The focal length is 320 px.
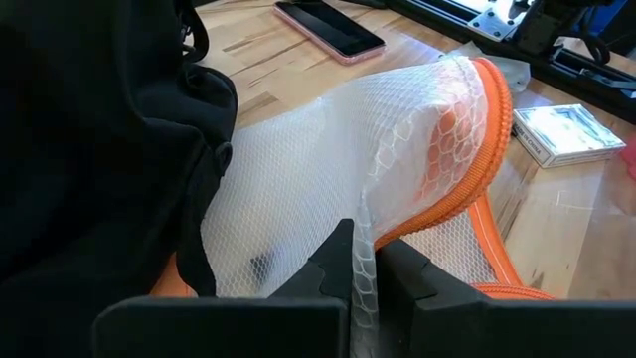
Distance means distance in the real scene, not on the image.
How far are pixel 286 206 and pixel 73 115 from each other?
0.403 feet

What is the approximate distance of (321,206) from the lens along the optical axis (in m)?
0.206

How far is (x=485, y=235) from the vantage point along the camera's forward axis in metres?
0.236

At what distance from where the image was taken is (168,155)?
17.6 cm

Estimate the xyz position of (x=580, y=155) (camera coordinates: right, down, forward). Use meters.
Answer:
(0.254, -0.026, 0.311)

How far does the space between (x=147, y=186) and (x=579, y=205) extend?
1.141ft

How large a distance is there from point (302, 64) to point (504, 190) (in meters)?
0.245

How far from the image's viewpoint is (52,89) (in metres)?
0.142

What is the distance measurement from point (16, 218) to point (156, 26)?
0.404 ft

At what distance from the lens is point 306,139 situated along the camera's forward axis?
0.774 ft

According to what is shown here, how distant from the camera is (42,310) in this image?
0.473ft

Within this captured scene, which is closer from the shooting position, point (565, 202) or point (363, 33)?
point (565, 202)

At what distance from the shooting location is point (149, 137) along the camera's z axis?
167 mm

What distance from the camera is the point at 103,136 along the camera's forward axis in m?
0.159

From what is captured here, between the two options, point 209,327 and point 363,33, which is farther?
point 363,33

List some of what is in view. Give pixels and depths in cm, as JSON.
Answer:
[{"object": "small white box", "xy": [558, 133], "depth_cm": 32.0}]

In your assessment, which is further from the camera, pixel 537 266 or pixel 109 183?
pixel 537 266

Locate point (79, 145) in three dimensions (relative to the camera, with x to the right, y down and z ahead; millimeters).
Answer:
(-119, -18, 157)
